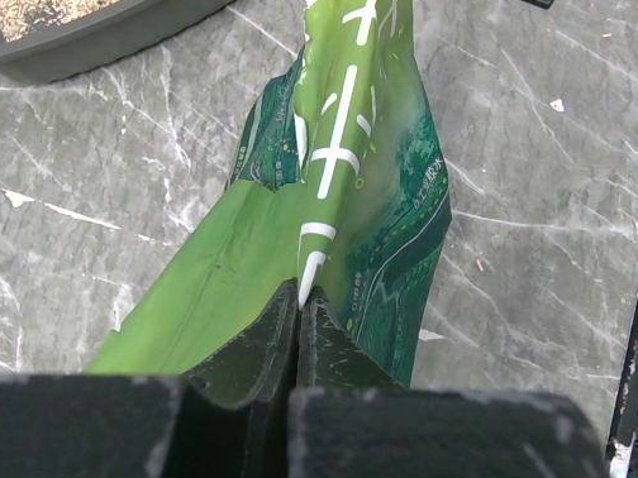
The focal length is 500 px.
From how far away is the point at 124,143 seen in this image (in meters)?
0.361

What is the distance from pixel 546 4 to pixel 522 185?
137 millimetres

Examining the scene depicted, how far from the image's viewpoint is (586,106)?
0.327 metres

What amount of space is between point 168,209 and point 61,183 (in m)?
0.087

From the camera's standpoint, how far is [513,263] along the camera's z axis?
306mm

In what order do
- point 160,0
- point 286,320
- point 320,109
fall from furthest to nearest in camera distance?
point 160,0 > point 320,109 > point 286,320

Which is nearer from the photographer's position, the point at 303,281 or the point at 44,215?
the point at 303,281

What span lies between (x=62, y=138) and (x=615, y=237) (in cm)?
38.8

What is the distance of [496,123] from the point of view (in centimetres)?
33.1

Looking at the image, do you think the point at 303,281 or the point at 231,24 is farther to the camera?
the point at 231,24

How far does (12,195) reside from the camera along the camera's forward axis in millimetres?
361

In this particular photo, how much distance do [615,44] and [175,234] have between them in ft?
1.081

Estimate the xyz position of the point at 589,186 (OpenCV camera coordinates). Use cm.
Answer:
(17.3, -3.4, 31.3)

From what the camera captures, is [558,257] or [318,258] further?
[558,257]

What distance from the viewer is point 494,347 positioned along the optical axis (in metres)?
0.295

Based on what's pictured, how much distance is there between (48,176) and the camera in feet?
1.186

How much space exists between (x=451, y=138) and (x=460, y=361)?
0.478ft

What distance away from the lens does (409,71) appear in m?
0.191

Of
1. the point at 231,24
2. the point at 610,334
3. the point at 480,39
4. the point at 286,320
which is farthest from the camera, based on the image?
the point at 231,24

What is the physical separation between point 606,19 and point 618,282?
0.187 m

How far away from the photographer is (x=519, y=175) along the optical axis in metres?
0.320

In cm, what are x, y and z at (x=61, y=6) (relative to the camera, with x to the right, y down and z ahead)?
(-20.6, -18.6, 39.4)

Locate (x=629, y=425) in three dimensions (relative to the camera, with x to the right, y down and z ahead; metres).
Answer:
(0.176, 0.106, 0.275)
